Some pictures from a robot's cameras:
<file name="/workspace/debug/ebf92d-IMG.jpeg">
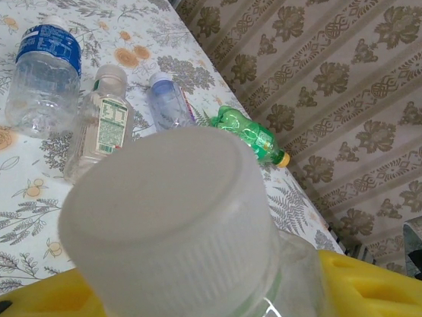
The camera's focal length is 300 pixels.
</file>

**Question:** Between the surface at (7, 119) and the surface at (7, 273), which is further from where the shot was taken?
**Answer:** the surface at (7, 119)

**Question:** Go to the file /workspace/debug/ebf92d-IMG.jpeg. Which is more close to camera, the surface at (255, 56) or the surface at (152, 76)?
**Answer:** the surface at (152, 76)

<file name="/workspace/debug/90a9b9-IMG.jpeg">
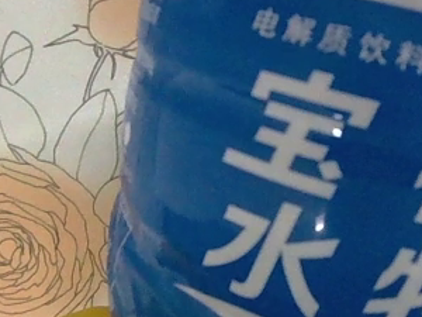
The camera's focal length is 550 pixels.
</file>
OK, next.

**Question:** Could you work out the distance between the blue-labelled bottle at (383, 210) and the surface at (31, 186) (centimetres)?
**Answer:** around 8.6 centimeters

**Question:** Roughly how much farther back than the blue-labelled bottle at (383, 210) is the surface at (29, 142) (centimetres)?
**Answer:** around 6.6 centimeters

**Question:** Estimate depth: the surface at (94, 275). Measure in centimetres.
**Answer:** around 12.2 centimeters

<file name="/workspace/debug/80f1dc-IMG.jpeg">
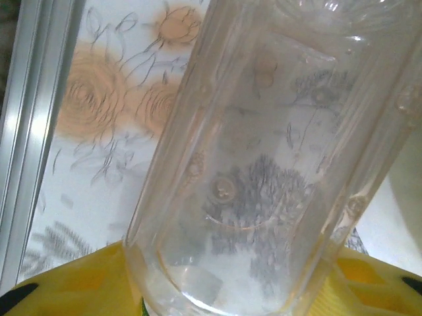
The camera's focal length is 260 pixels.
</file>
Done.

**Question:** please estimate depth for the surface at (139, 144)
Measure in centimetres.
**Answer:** around 12.6 centimeters

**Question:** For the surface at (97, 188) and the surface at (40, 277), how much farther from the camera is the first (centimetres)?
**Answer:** around 6.2 centimeters

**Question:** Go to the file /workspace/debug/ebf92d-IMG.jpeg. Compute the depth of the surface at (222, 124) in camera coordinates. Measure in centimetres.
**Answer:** around 48.9 centimeters

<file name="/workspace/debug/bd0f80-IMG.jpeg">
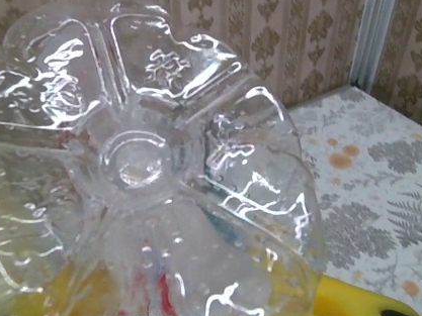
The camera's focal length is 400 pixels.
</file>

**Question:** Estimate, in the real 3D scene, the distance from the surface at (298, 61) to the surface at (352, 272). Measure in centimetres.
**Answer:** around 44.6 centimeters

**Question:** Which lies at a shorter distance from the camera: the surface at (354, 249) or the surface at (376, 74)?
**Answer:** the surface at (354, 249)

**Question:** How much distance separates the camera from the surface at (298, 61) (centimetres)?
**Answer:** around 82.9 centimeters

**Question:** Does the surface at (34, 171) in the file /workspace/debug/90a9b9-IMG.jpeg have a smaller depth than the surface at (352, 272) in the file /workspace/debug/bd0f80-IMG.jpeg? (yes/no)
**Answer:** yes

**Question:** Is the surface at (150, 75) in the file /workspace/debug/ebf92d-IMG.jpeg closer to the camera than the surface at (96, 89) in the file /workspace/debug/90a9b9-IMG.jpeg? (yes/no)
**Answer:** no

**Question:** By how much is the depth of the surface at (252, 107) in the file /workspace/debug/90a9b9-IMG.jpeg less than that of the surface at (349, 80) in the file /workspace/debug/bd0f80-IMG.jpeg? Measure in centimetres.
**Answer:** 91.3 centimeters

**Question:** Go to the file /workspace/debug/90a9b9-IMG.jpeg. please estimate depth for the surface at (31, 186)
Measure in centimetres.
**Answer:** around 11.8 centimeters

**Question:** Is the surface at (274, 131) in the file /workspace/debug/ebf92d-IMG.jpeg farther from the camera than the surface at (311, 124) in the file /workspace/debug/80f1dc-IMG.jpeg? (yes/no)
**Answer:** yes

